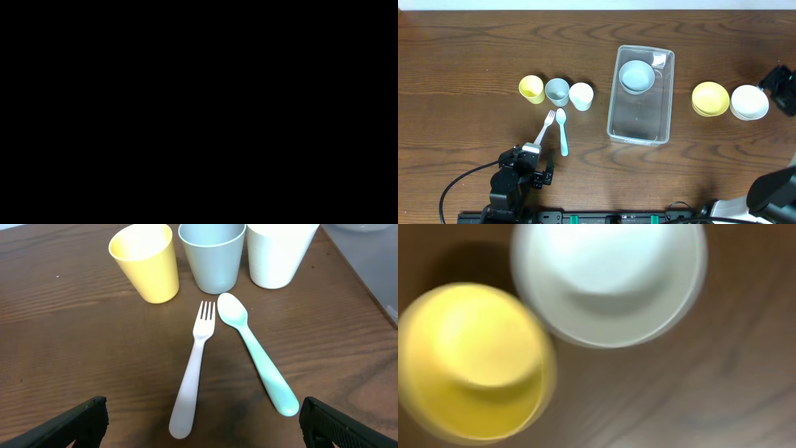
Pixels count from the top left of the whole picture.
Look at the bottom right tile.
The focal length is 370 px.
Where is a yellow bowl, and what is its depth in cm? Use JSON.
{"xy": [473, 359], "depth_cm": 31.1}
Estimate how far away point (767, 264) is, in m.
0.264
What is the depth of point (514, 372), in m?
0.307
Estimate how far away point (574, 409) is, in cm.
30.9
